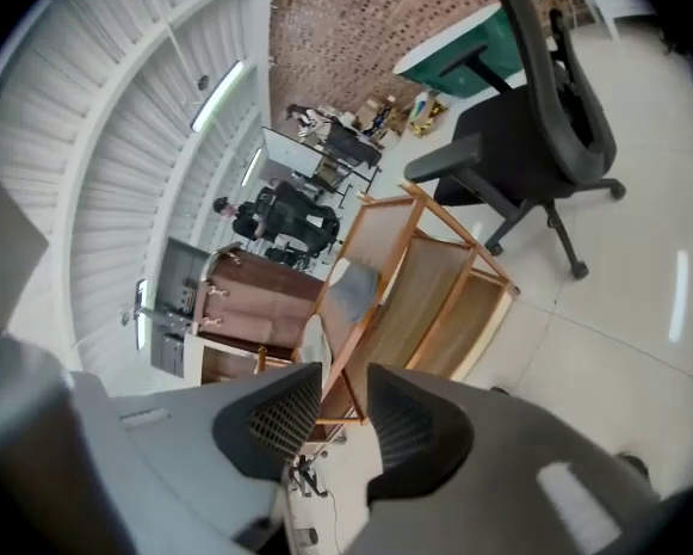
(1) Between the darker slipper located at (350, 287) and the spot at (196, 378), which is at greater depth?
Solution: Measured from the camera, the farther of the darker slipper located at (350, 287) and the spot at (196, 378) is the spot at (196, 378).
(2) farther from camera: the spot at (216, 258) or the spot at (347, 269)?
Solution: Of the spot at (216, 258) and the spot at (347, 269), the more distant from the viewpoint is the spot at (216, 258).
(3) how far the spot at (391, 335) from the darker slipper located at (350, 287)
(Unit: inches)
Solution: The estimated distance from the darker slipper located at (350, 287) to the spot at (391, 335) is 11.9 inches.
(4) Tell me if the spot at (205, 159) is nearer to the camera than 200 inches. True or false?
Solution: True.
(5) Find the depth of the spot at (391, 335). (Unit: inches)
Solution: Seen from the camera, the spot at (391, 335) lies at a depth of 22.7 inches.
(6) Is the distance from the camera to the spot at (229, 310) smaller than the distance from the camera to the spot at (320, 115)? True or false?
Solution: True.
